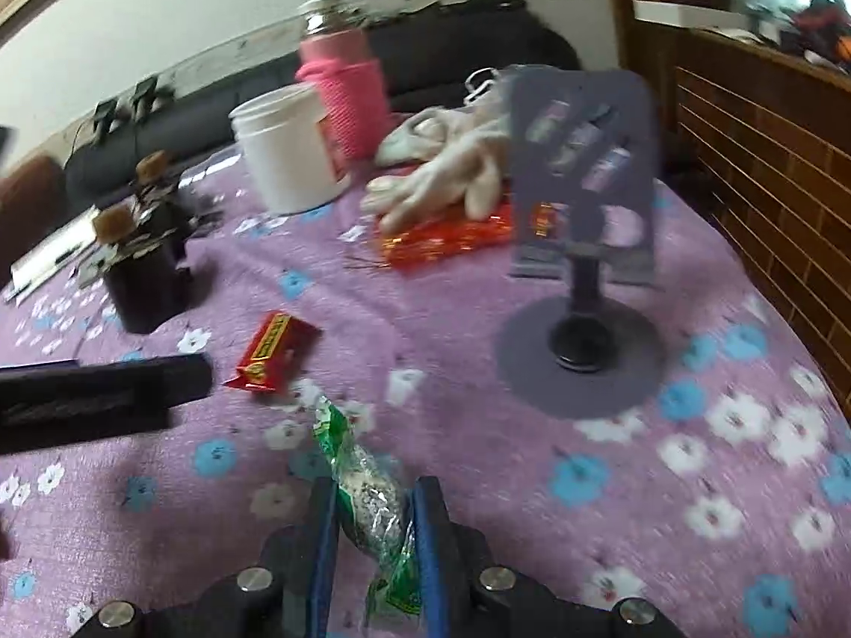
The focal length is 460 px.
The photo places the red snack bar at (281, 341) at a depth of 23.5 cm.
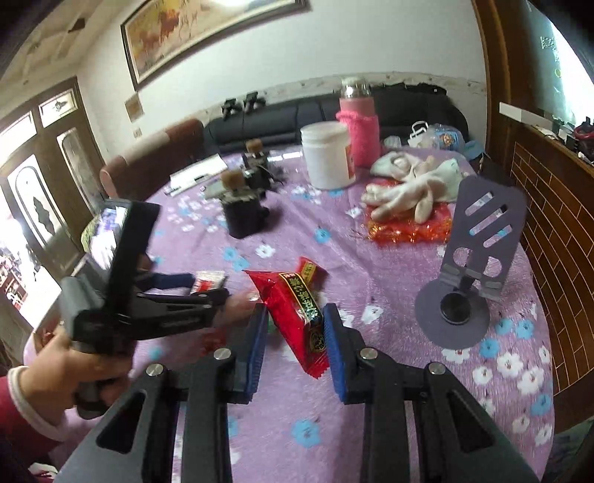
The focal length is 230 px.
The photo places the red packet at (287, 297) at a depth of 10.9 cm.
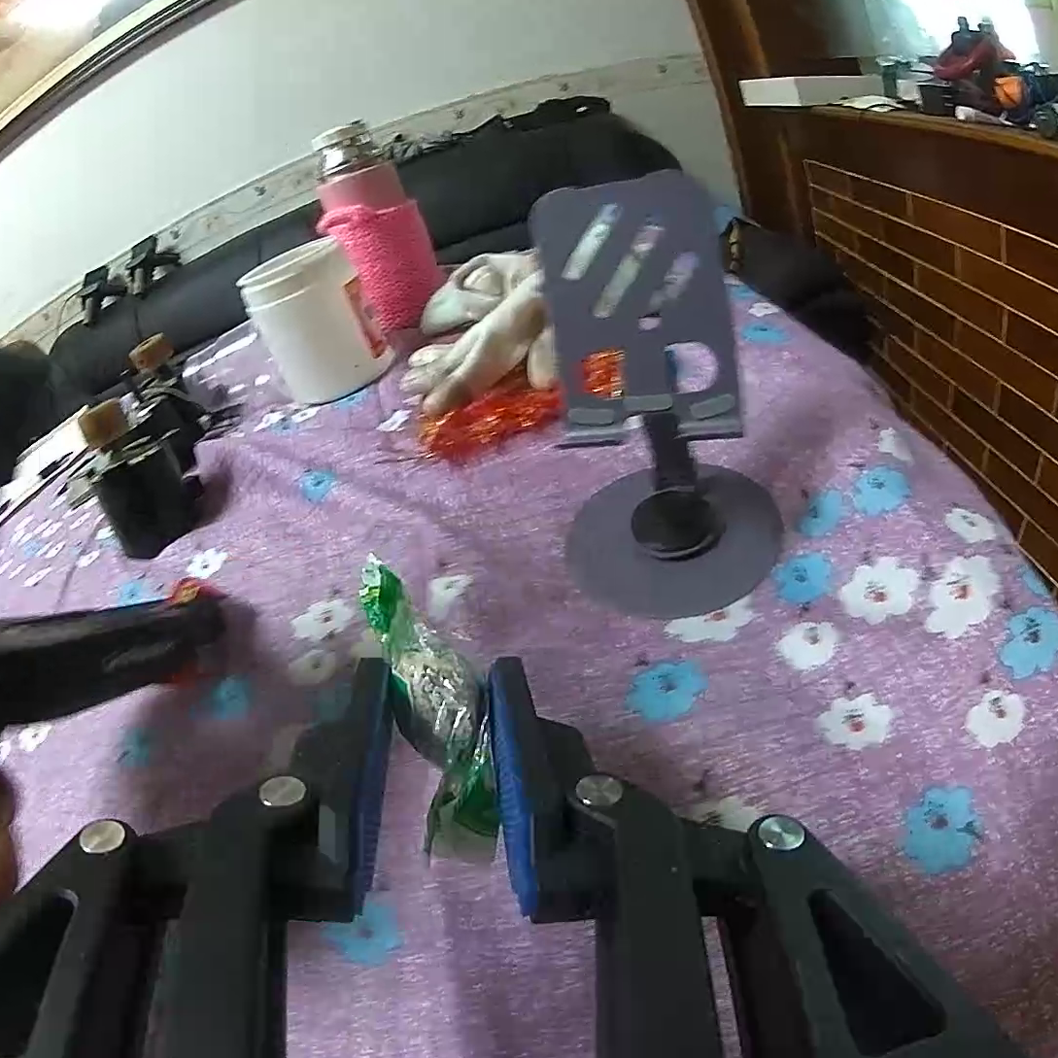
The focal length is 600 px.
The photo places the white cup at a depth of 38.0 cm.
